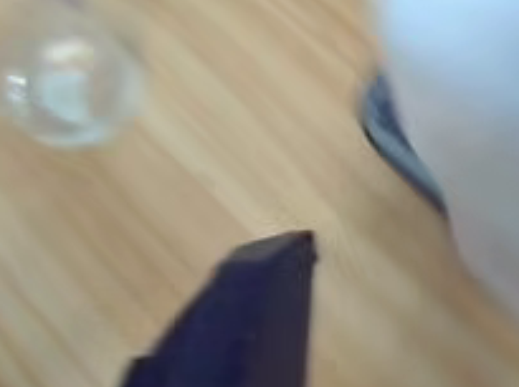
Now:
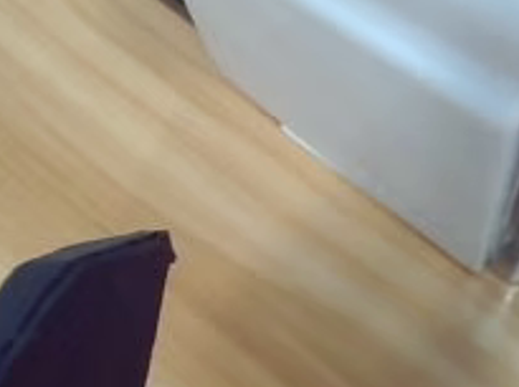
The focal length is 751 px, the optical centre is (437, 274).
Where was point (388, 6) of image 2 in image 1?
out of view
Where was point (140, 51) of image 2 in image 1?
[380, 237]
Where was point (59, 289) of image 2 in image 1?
on the gripper
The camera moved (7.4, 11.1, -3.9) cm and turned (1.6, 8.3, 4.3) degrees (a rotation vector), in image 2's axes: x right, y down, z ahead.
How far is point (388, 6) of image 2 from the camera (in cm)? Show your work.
Match in image 1: out of view, so can't triangulate
Estimated depth ≈ 22.0 cm
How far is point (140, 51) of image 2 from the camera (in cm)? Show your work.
Match in image 1: (380, 237)
Lens distortion: small
Corrected for the turn = (380, 237) rotated by (-1.6, -8.3, -4.3) degrees = (267, 266)
Disparity in y = 266 − 51 = 215 px
Pixels from centre = 266 − 274 = -8 px
Depth = (focal length × move down − pixels from centre × move ahead) / disparity = (751 × 11.1 − (-8) × (-3.9)) / 215 = (8336.1 − 31.2) / 215 = 8304.9 / 215 = 38.6 cm
